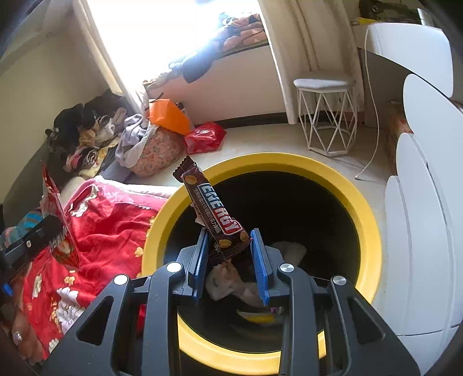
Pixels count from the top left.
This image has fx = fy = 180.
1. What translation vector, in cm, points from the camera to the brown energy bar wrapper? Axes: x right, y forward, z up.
(-1.2, 11.7, -1.2)
